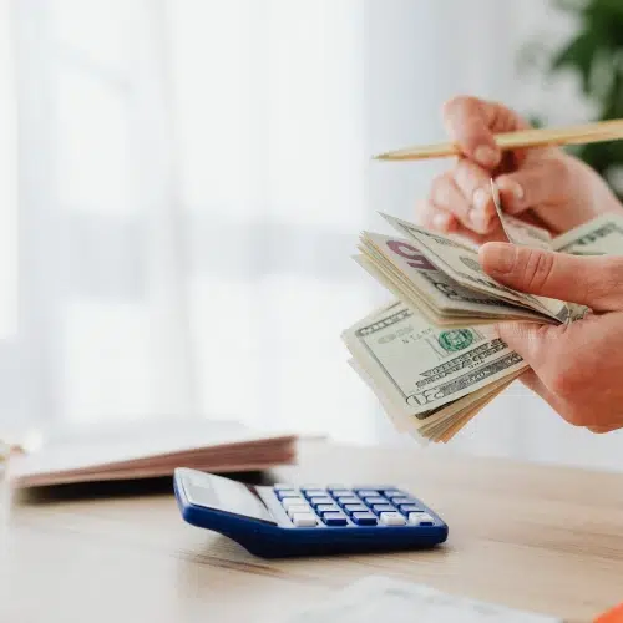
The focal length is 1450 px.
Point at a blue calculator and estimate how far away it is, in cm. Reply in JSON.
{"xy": [305, 515], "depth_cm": 58.5}
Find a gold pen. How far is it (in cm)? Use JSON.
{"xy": [541, 137], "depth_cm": 74.2}
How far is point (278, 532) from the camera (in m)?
0.567
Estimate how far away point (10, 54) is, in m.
1.075
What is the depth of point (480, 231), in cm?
77.3
